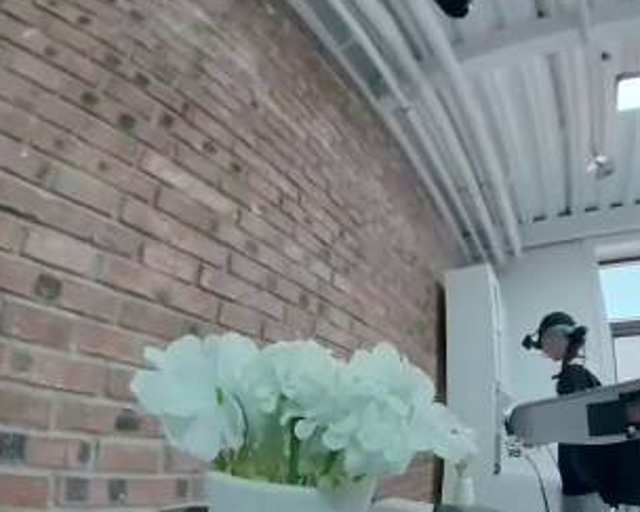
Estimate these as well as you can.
1. Is the spot at pixel (140,443) less than 290 mm out from the lens? True or false?
False.
2. Work out how far the spot at pixel (118,454) is from the camera's viewpoint. Measure in mm. Leave out the unit.
384
3. How far away does the spot at pixel (544,291) sit from the point where this was shot? Measure in mm. Leave out the unit.
2526
4. Estimate the true distance between the spot at pixel (51,239) and the spot at pixel (325,338). Measure in mm. Leave out the unit.
694
5. what depth is the spot at pixel (28,407) at
Measure in mm. Leave out the unit.
314
6. Need depth of the spot at pixel (449,123) from the camera. Measure in mm. Leave out the unit.
1708
7. I need to know if the spot at pixel (51,239) is closer than 600 mm to the camera. True or false?
True.
8. Range to the spot at pixel (325,338)? Measure in mm. Leave out the unit.
890
